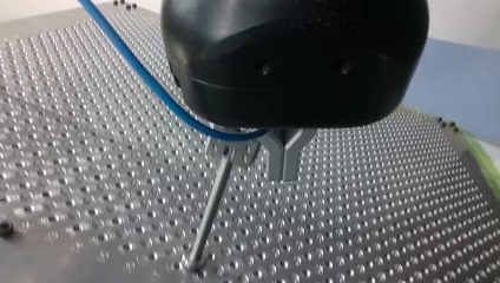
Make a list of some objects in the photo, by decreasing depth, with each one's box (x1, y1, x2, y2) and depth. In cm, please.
- black screw: [0, 221, 14, 238]; 25.2 cm
- grey metal rod: [186, 147, 235, 271]; 22.3 cm

